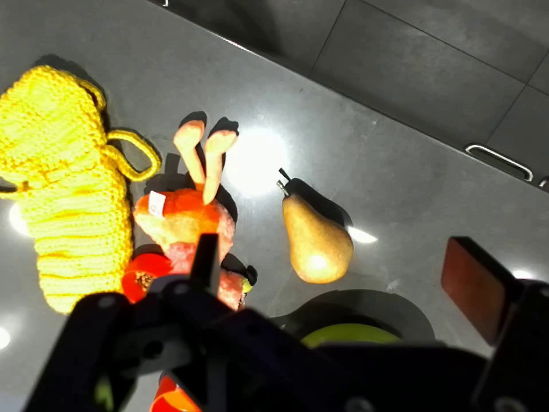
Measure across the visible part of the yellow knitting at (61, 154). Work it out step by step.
Actual size ~ 22.8 cm
Edge pixels: (19, 78), (125, 268)
Size in pixels = sqrt((125 - 19)**2 + (268 - 78)**2) = 218 px
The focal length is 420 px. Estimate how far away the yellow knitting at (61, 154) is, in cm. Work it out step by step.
Depth = focal length * actual size / size in pixels = 420 * 22.8 / 218 = 43.9 cm
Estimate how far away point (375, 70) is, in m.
1.302
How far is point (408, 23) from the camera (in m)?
1.247
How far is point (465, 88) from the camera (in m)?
1.307
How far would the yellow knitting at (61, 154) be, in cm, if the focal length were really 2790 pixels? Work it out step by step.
Depth = focal length * actual size / size in pixels = 2790 * 22.8 / 218 = 291.8 cm
